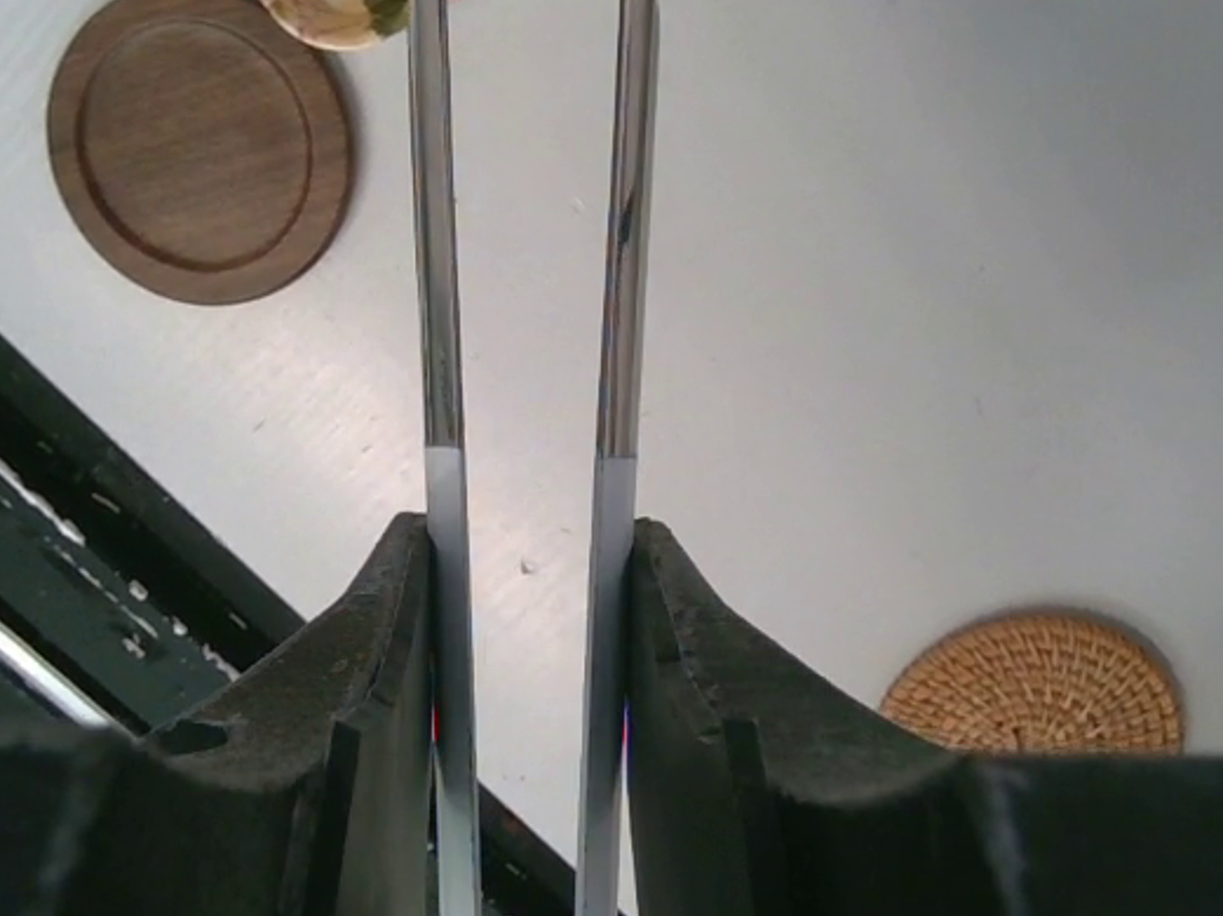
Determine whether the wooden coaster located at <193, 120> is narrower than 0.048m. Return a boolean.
False
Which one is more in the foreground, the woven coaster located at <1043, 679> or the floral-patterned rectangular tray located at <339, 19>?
The floral-patterned rectangular tray
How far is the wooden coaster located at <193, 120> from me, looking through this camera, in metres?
0.285m
